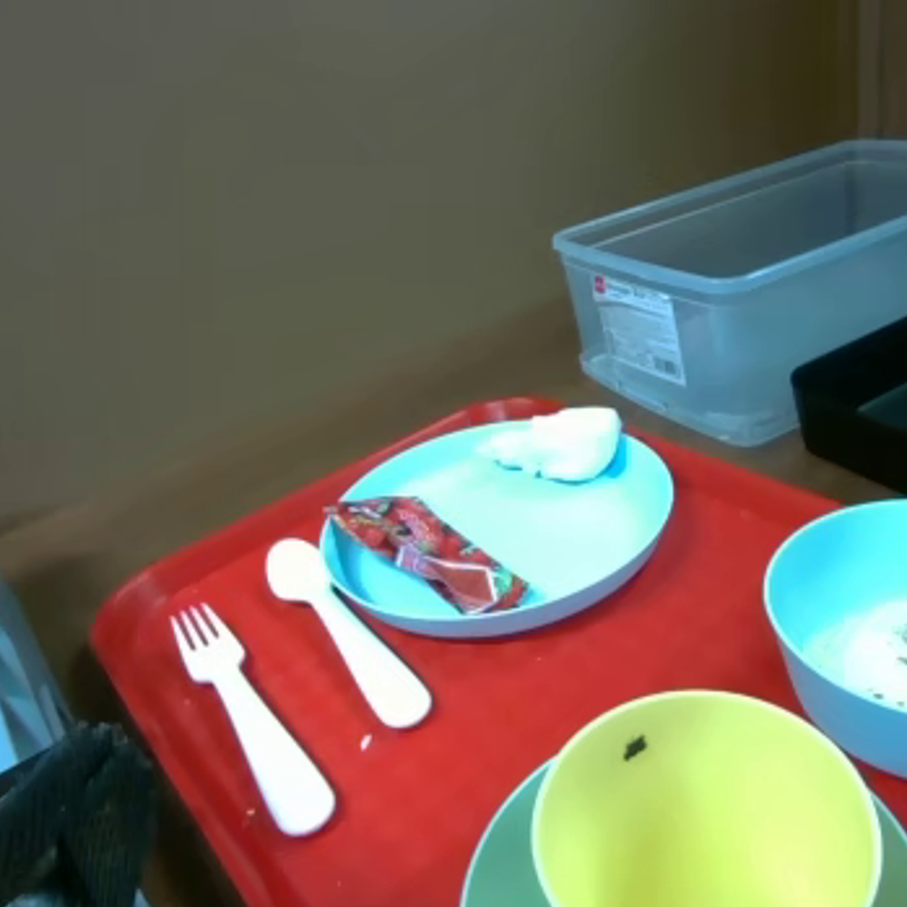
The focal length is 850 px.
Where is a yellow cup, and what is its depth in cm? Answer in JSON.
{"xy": [705, 835], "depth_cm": 22.8}
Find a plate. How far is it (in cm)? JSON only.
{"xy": [562, 531], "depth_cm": 44.2}
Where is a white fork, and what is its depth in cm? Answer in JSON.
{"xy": [297, 791], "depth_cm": 31.5}
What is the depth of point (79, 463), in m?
0.567
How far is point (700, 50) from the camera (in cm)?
79.0
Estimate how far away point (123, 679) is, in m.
0.379
